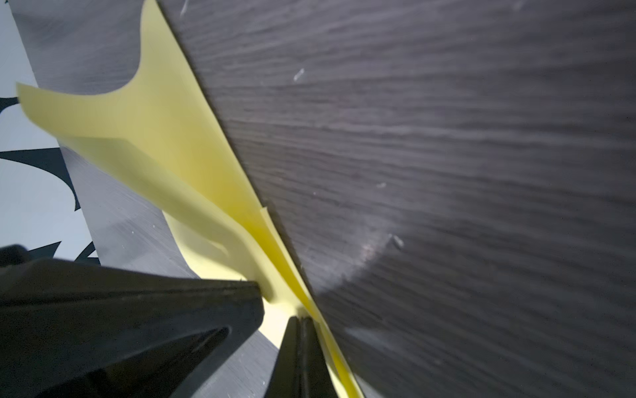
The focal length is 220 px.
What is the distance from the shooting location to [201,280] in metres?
0.09

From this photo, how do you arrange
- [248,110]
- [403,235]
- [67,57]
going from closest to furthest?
[403,235], [248,110], [67,57]

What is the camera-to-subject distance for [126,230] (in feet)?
0.79

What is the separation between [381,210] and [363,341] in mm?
48

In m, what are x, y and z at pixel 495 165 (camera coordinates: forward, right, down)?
(0.046, 0.039, -0.007)

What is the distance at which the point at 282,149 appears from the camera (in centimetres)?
7.8

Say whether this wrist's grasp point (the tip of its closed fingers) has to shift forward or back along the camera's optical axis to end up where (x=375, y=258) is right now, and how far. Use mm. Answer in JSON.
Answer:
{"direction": "back", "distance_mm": 26}

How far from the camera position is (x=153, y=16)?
95 millimetres

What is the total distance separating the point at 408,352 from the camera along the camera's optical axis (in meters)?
0.07

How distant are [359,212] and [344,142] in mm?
20

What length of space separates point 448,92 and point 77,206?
2.040 ft

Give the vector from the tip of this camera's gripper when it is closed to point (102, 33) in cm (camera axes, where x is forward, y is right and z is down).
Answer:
(4.2, -12.3, -14.6)

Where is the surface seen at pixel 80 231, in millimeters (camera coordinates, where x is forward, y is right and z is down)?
(448, -451, 58)

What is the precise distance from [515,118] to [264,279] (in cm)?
9.7

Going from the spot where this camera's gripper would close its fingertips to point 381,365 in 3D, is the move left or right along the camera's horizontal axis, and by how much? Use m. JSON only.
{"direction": "right", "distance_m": 0.028}

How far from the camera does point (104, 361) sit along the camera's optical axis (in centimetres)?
6.4

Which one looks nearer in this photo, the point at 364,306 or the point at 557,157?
the point at 557,157

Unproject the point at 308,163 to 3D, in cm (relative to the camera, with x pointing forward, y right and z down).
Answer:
(7.3, 0.1, -1.1)

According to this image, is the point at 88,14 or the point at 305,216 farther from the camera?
the point at 88,14

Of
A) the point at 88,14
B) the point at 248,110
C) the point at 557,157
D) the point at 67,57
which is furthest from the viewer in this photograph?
the point at 67,57

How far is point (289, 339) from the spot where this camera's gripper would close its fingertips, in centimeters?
1.5

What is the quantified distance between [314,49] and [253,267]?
0.09 metres

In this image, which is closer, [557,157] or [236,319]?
[557,157]

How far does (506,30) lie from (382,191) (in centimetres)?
3.7

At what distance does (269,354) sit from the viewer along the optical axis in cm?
12.2

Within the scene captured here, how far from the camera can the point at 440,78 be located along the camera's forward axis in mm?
47

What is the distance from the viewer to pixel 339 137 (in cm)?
6.4
